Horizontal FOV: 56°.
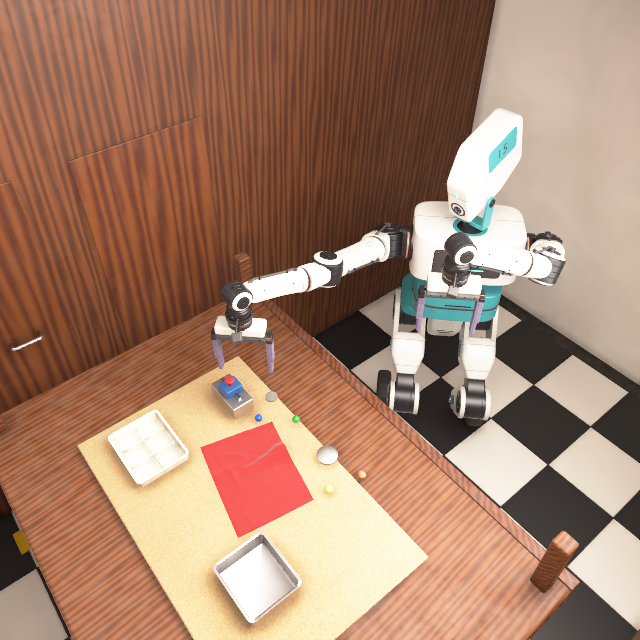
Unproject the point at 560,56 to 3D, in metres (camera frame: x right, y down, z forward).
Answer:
(0.946, -1.036, 2.373)

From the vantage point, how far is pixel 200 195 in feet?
6.800

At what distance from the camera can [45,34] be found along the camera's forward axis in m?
1.502

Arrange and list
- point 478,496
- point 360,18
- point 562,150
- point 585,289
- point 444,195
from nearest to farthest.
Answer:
1. point 478,496
2. point 360,18
3. point 562,150
4. point 585,289
5. point 444,195

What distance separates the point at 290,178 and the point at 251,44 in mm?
540

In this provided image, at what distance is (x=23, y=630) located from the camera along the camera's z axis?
2.039 m

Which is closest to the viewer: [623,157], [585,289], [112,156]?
[112,156]

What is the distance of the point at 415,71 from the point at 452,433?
1505 millimetres

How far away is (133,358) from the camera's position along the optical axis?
198.2 centimetres

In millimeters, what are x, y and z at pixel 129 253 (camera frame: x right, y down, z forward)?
(-638, -223, 2019)

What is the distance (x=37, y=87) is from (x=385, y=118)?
136.0 cm

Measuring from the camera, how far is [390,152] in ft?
8.519

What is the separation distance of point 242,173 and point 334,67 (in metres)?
0.498

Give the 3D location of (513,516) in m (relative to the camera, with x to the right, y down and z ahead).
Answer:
(0.744, 0.756, 2.320)

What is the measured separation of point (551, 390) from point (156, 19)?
2.190m

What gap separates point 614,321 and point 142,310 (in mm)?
2052

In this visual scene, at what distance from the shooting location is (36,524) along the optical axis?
61.87 inches

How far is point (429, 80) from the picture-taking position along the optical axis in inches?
98.39

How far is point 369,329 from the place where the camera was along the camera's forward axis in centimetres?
304.0

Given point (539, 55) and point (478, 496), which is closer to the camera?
point (478, 496)

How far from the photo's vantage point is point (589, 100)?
2.359 meters

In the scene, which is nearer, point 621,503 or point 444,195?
point 621,503

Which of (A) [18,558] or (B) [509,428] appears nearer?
(A) [18,558]
